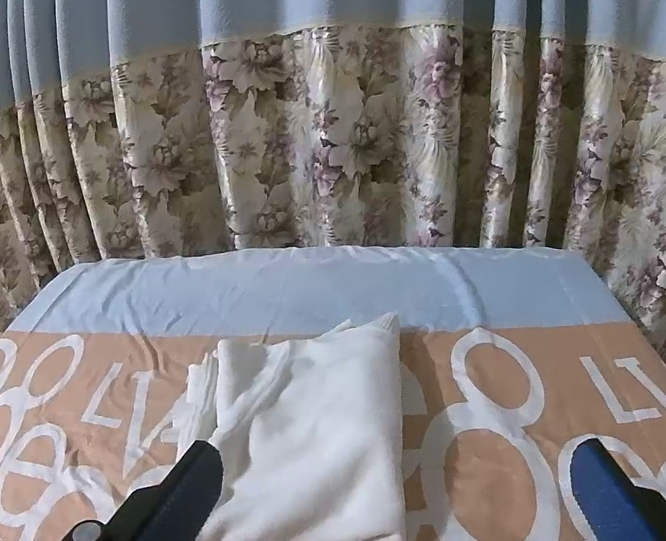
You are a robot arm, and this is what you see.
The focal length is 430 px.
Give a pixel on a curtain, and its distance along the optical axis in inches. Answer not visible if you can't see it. (321, 87), 29.4 in
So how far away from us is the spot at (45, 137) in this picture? It's about 32.9 in away.
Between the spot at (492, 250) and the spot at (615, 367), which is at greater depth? Farther: the spot at (492, 250)
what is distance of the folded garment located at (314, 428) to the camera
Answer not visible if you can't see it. I'd say 13.5 in.
